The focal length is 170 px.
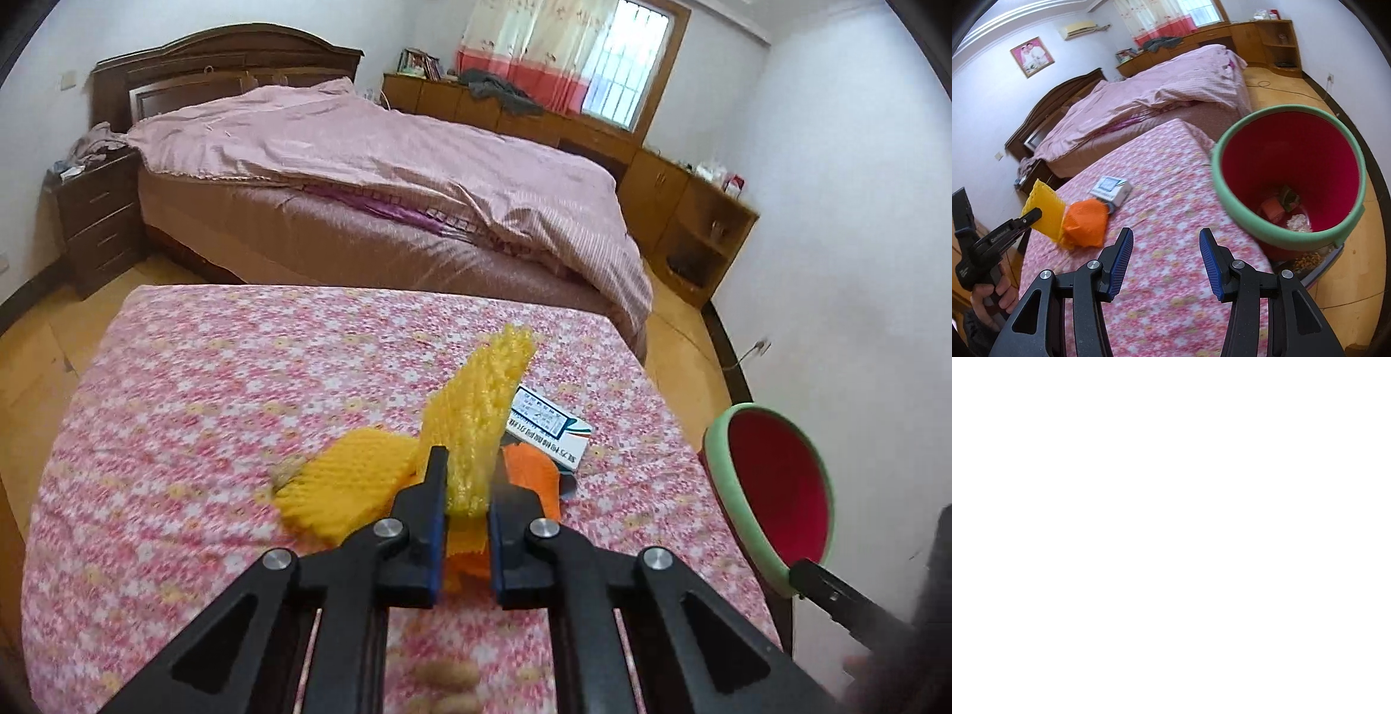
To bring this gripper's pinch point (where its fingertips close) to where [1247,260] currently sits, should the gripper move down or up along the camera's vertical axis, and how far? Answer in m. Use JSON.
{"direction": "down", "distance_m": 0.037}

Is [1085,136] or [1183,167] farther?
[1085,136]

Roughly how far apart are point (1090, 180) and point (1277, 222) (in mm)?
474

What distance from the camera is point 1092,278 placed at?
0.065 metres

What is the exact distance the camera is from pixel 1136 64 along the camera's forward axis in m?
2.576

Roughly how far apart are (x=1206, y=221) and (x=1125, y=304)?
147mm

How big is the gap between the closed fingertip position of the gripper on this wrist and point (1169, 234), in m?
0.085

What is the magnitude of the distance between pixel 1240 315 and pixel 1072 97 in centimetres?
275.8

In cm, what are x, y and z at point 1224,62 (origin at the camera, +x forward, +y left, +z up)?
(88.4, -39.1, 86.6)

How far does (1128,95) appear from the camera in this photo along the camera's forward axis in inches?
45.13

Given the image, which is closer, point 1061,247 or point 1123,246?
point 1123,246

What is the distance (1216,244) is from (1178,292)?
10.3cm

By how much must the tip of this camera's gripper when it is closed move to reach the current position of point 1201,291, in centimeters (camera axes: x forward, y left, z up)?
(1.9, -3.3, -6.9)

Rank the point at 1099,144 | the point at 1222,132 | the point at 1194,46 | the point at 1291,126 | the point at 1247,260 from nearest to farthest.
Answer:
the point at 1247,260 → the point at 1291,126 → the point at 1222,132 → the point at 1099,144 → the point at 1194,46

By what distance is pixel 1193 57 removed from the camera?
1201 millimetres

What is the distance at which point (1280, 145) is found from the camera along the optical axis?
0.277 meters

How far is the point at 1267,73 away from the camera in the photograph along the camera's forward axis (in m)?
1.635

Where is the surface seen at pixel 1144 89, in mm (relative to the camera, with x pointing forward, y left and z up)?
(1034, 161, 689)

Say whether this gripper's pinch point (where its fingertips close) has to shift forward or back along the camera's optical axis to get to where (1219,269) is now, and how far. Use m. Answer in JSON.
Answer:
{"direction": "back", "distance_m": 0.056}

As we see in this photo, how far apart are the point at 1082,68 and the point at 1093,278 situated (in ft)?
10.464

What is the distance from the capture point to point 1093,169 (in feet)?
1.435

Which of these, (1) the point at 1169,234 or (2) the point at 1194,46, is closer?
(1) the point at 1169,234

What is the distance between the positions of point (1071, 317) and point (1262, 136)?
0.455m

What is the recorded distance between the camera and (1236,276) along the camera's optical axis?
0.070 metres

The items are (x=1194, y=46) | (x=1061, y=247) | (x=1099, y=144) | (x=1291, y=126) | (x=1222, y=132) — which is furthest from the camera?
(x=1194, y=46)

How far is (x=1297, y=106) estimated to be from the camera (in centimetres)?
20.7

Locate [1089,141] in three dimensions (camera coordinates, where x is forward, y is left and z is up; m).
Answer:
(1.042, 0.538, 0.315)
